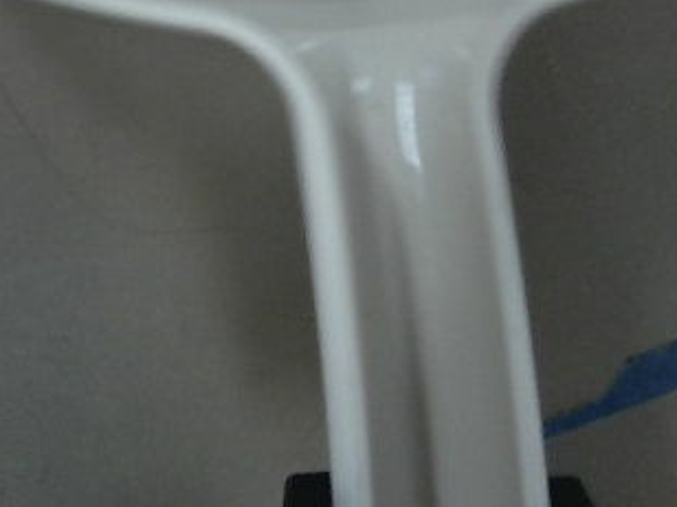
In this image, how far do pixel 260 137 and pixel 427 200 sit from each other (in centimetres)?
7.2

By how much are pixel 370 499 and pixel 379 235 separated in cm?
3.7

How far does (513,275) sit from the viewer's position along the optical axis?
0.491 ft

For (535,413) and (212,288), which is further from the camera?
(212,288)

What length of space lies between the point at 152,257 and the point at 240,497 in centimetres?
5.3

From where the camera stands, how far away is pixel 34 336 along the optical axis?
0.21m

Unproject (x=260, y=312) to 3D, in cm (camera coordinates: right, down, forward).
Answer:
(-1.6, 1.2, 21.6)

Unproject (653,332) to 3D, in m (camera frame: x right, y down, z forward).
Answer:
(0.069, 0.017, 0.224)

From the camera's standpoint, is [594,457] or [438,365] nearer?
[438,365]

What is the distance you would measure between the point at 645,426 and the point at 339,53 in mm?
120

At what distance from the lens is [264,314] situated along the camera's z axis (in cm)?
21.6

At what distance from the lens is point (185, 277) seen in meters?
0.21

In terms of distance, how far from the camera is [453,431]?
145 millimetres

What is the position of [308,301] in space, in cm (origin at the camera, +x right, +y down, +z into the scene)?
(-0.6, 1.0, 21.6)

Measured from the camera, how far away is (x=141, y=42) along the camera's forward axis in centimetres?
21.0

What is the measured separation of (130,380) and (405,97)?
0.10 meters

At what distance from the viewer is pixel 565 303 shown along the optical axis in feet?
0.73

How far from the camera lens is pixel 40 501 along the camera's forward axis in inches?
8.40

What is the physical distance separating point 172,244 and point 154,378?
28 mm

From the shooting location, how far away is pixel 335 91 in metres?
0.15
